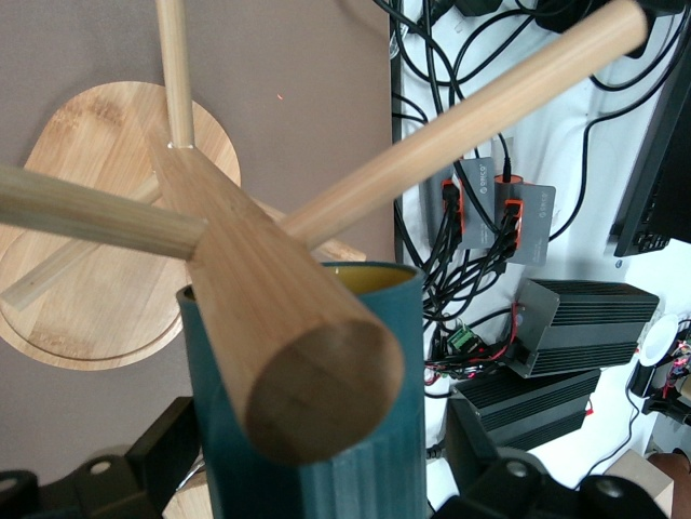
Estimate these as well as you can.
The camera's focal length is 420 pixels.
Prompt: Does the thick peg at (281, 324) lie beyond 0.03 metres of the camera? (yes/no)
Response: Yes

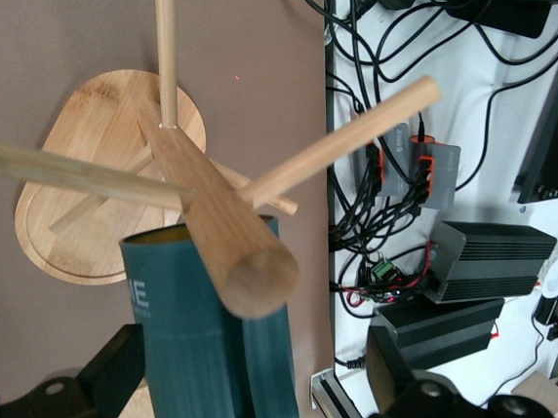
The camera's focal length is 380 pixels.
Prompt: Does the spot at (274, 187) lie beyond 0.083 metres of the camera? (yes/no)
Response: Yes

